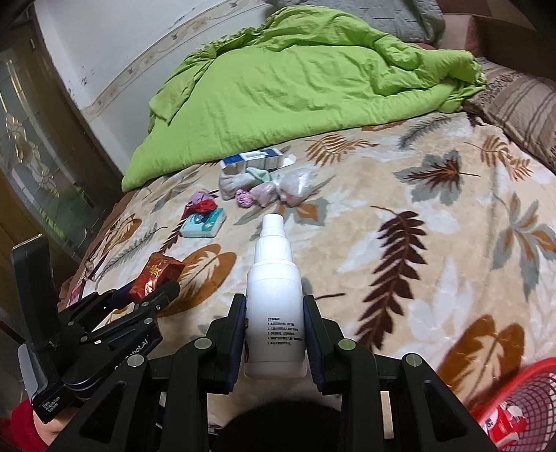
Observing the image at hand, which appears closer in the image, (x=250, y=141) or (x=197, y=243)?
(x=197, y=243)

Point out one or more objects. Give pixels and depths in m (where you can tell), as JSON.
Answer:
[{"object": "bed", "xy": [441, 216], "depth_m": 0.223}, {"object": "pale wall", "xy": [128, 32]}]

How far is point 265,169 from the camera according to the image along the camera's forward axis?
43.0 centimetres

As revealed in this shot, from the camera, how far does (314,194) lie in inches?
13.63

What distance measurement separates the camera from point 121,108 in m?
0.889

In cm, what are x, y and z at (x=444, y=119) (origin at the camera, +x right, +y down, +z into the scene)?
(40.5, -26.8, 39.4)

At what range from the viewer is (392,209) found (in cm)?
26.4

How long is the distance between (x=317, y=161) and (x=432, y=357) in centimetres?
37.7

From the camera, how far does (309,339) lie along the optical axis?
9.0 cm

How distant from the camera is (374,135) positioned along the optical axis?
1.412 ft

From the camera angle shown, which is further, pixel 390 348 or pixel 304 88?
pixel 304 88

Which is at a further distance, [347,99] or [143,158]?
[143,158]

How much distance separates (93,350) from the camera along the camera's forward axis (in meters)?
0.091

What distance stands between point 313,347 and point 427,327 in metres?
0.138

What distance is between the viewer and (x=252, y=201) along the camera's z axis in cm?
38.6

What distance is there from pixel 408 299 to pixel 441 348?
5.8 cm

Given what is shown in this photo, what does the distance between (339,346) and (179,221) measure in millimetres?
432

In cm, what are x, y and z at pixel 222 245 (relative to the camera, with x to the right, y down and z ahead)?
(-8.5, 2.9, 33.5)
